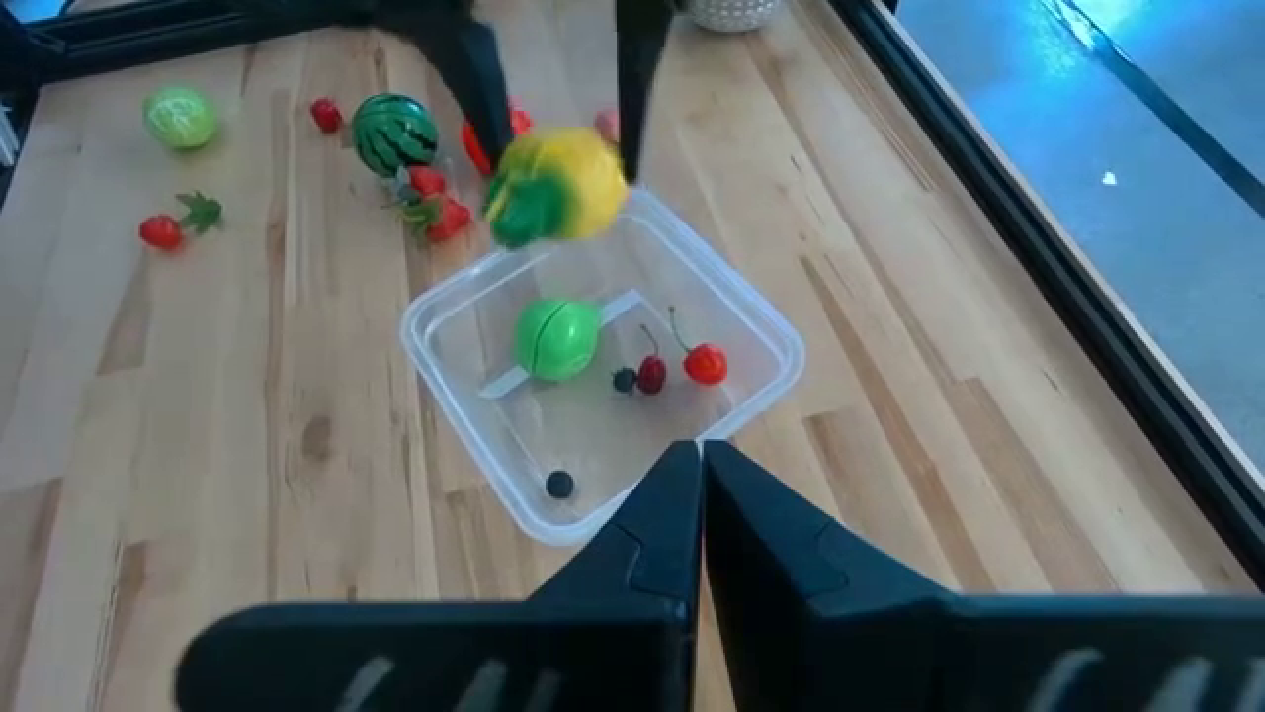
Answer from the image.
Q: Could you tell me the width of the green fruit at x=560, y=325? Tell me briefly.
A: About 4.8 centimetres.
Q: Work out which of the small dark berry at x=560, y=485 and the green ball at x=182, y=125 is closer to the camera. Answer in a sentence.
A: The small dark berry is nearer the lens.
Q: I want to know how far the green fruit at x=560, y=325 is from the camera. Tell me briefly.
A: Roughly 37.5 centimetres from the viewpoint.
